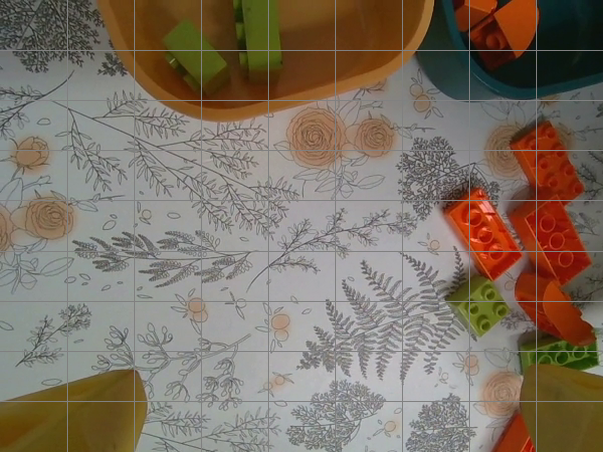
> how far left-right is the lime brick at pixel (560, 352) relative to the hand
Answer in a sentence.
The TCP must translate sideways to align with the lime brick at pixel (560, 352), by 18.2 cm right.
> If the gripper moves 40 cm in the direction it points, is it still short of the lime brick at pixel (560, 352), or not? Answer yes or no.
no
